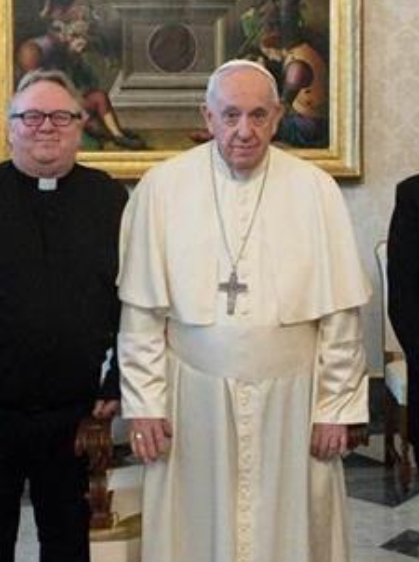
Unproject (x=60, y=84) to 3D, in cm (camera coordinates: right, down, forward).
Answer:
(-41, -55, 300)

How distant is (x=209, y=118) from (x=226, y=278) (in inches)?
17.2

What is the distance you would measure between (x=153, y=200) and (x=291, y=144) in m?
3.41

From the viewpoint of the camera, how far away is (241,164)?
2925 mm

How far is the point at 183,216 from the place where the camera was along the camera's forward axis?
299 cm

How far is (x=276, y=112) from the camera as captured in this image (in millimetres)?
2940

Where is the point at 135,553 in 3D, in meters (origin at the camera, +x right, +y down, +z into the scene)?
(-0.22, 0.79, 3.23)

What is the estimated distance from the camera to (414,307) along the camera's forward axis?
10.1 ft

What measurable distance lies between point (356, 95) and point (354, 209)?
2.18ft

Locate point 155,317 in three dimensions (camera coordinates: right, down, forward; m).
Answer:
(-0.15, 0.10, 3.01)

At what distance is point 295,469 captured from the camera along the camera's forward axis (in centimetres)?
296

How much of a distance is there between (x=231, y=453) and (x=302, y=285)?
0.48 meters

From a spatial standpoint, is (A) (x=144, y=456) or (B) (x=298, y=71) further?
(B) (x=298, y=71)

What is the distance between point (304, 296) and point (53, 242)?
720 millimetres

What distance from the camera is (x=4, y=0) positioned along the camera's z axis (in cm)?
606

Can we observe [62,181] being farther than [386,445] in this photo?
No

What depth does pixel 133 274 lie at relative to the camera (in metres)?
2.99

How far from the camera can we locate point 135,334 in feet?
9.81

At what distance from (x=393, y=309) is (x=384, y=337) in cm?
291

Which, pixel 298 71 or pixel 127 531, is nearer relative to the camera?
pixel 127 531

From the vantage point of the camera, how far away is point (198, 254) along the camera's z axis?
2951 millimetres
